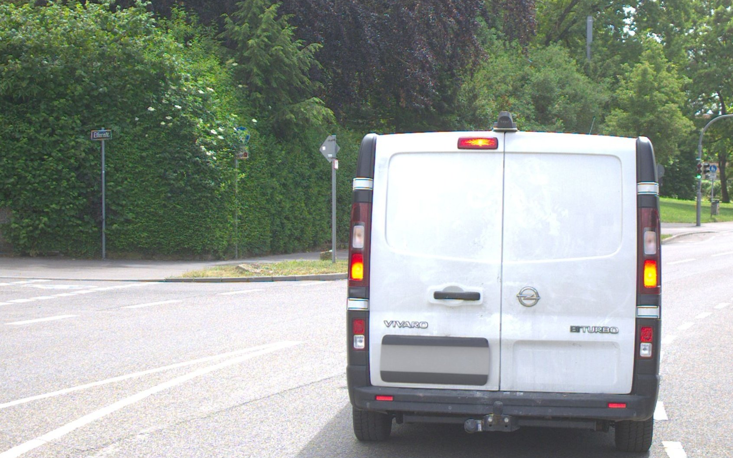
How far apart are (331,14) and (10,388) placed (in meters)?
26.8

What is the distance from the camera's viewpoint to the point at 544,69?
2133 inches

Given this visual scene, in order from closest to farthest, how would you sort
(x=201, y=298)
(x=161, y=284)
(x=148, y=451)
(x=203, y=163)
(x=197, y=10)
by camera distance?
(x=148, y=451) → (x=201, y=298) → (x=161, y=284) → (x=203, y=163) → (x=197, y=10)

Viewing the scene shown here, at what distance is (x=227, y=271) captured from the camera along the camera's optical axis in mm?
28711

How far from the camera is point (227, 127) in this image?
33654mm

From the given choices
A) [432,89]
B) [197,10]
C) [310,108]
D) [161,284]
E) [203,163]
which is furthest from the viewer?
[432,89]

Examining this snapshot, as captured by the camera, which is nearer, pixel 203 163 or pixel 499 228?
pixel 499 228

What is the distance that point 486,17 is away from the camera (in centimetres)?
4680

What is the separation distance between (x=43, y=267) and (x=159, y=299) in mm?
7272

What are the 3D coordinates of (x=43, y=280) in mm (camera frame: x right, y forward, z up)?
(-5825, 26788, -931)

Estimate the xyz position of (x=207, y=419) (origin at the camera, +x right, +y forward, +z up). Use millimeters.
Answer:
(-1097, 10235, -1305)

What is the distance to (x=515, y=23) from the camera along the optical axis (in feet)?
192

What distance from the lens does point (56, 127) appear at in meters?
32.3

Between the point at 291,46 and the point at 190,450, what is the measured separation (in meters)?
27.9

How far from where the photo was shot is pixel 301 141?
37563mm

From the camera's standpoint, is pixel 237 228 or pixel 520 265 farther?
pixel 237 228

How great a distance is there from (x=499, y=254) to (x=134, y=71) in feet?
82.3

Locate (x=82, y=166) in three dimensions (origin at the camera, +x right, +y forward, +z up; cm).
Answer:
(-614, 3208, 135)

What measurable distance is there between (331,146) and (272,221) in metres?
4.16

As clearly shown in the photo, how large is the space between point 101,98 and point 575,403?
25.5 meters

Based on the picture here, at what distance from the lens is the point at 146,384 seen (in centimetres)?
1188

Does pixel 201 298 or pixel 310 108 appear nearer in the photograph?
pixel 201 298

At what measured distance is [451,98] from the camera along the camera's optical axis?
160 ft
